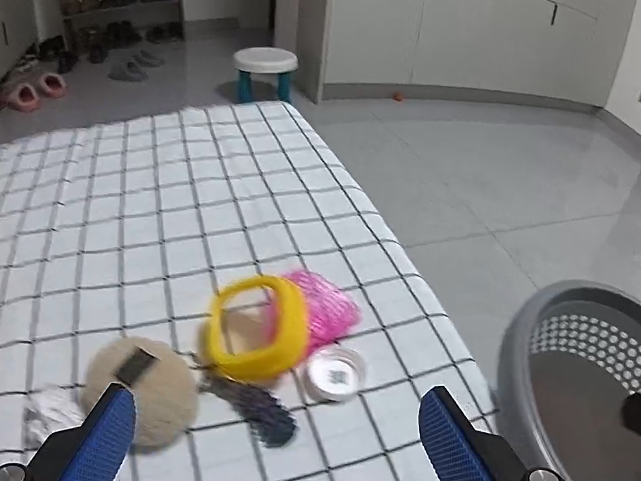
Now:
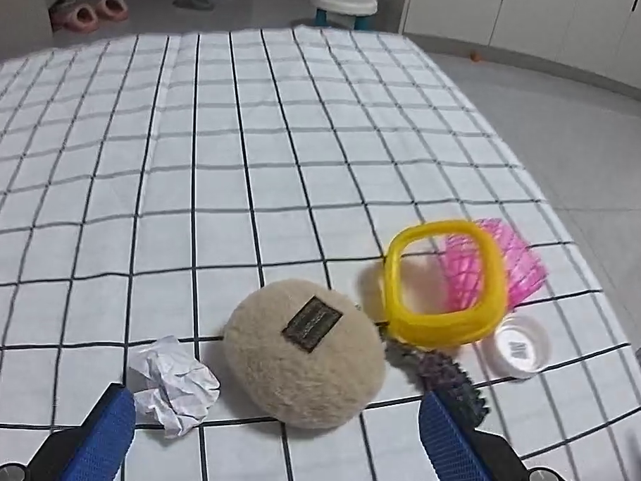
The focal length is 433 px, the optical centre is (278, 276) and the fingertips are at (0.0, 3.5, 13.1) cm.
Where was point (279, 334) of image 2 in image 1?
[111, 376]
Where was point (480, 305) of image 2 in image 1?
[276, 344]
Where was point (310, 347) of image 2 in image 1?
[129, 384]
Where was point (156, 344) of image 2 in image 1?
[44, 390]
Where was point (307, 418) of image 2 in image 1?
[140, 438]
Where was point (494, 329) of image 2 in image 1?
[304, 362]
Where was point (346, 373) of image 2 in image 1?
[160, 402]
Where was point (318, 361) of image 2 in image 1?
[138, 394]
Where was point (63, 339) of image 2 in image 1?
out of view
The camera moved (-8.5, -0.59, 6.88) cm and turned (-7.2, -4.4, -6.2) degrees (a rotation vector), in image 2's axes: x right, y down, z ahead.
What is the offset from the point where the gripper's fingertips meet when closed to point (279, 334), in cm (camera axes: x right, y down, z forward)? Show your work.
Match in image 1: (111, 376)
Lens distortion: too large to triangulate
Depth ≈ 18.4 cm
Right of the camera = (x − centre x) × depth ÷ focal length = (279 − 278) × 18.4 ÷ 433 = 0.0 cm
Down from the camera = (y − centre y) × depth ÷ focal length = (334 − 276) × 18.4 ÷ 433 = 2.5 cm
Offset = (right, down, depth) − fingertips = (0.0, 2.5, 18.4) − (0.0, 3.5, 13.1) = (0.0, -1.0, 5.3) cm
Between the fingers? no
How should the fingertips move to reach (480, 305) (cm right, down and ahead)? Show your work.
Match in image 1: (276, 344)
Lens distortion: too large to triangulate
Depth ≈ 20.0 cm
Right of the camera ≈ 10.2 cm
Down from the camera ≈ 1.5 cm
Offset = (right, down, depth) − fingertips = (10.2, 1.5, 20.0) − (0.0, 3.5, 13.1) = (10.2, -2.0, 6.9) cm
Between the fingers? no
